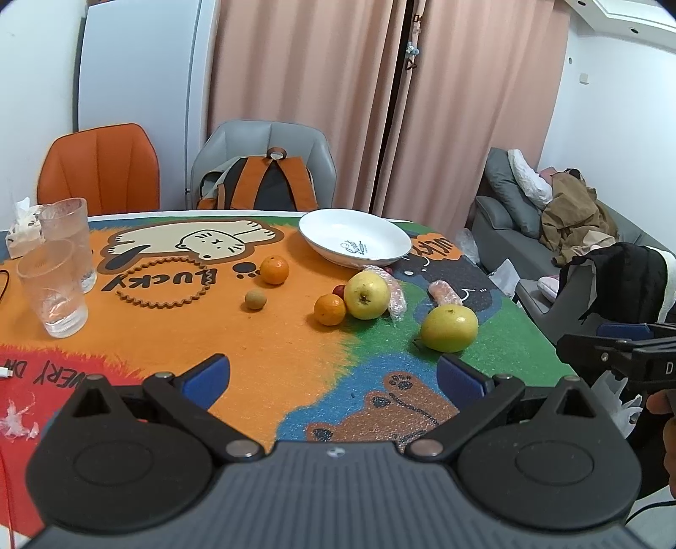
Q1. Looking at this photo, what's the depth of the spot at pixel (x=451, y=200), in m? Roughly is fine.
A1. About 2.05 m.

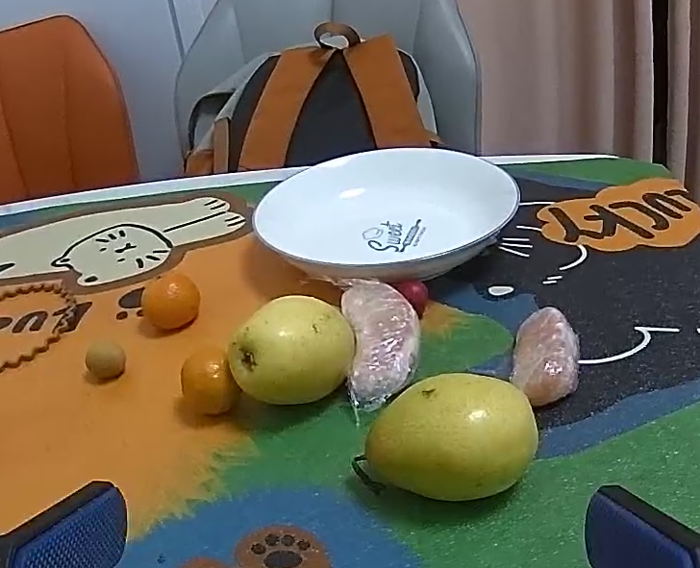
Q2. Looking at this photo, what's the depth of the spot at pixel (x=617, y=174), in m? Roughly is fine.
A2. About 0.63 m.

